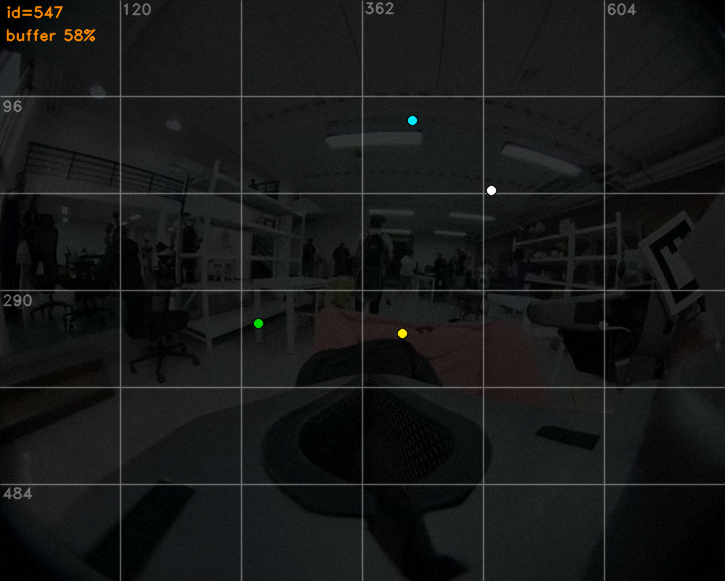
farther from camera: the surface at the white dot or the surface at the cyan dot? The surface at the white dot.
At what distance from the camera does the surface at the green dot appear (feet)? 6.8 ft.
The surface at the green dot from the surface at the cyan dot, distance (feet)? 10.4 ft.
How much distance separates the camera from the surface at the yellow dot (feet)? 1.7 ft.
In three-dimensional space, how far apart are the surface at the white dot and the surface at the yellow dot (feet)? 15.0 ft.
